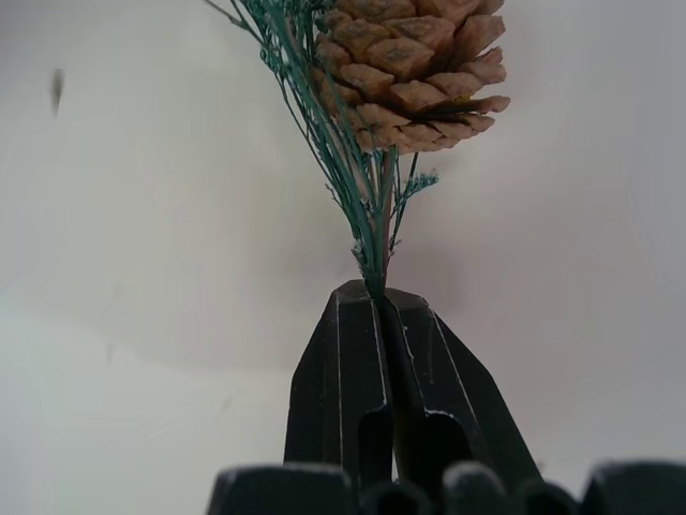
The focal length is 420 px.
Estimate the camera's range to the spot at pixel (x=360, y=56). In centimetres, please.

8.9 cm.

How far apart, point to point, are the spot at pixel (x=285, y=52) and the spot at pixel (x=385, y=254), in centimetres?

5.1 cm.

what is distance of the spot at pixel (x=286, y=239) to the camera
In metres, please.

0.119 m.

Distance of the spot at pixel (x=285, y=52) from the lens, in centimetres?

9.6 cm.

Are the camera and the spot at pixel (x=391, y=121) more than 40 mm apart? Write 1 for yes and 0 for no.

1

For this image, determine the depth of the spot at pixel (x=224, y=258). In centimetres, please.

12.4 cm.

